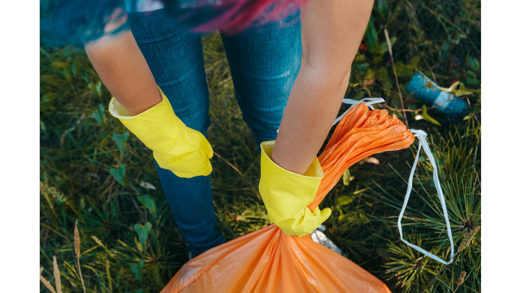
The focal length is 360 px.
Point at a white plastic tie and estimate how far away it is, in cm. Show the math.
Pixel: (439, 196)
Edge pixels: (419, 130), (432, 258)
Size in pixels = √((432 - 419)² + (258 - 130)²) = 129 px
True size ≈ 20.3 cm
Depth = focal length · true size / size in pixels = 360 · 20.3 / 129 = 56.7 cm
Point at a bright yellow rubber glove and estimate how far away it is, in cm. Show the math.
Pixel: (168, 138)
Edge pixels: (112, 98), (211, 170)
Size in pixels = √((211 - 112)² + (170 - 98)²) = 122 px
True size ≈ 19.4 cm
Depth = focal length · true size / size in pixels = 360 · 19.4 / 122 = 57.2 cm
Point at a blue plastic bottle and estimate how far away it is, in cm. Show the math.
Pixel: (437, 97)
Edge pixels: (409, 82), (466, 113)
Size in pixels = √((466 - 409)² + (113 - 82)²) = 65 px
True size ≈ 16.3 cm
Depth = focal length · true size / size in pixels = 360 · 16.3 / 65 = 90.3 cm
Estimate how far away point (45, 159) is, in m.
1.045
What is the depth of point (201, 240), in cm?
79.1
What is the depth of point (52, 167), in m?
1.021
